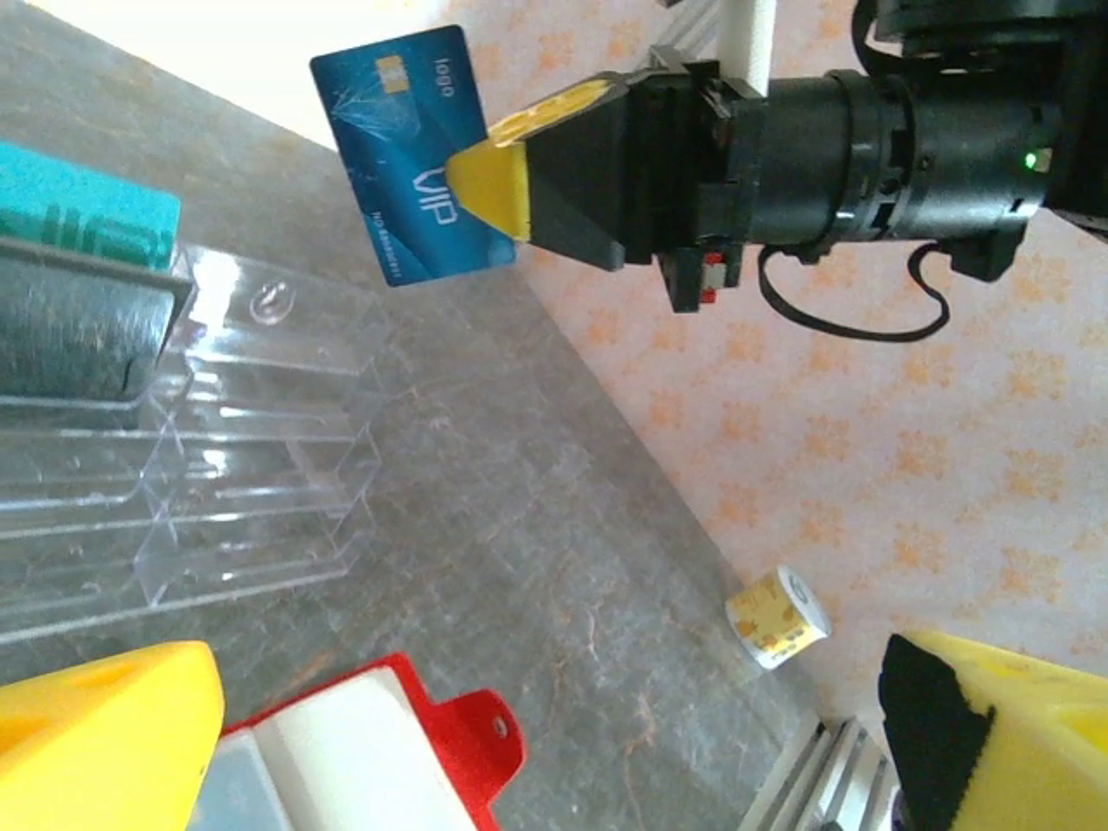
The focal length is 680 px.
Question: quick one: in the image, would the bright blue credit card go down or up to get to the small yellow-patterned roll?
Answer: down

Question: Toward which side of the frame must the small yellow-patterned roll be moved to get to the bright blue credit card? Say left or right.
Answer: left

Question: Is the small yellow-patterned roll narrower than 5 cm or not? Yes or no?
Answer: No.

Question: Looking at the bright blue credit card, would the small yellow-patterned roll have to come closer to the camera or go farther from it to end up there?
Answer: closer

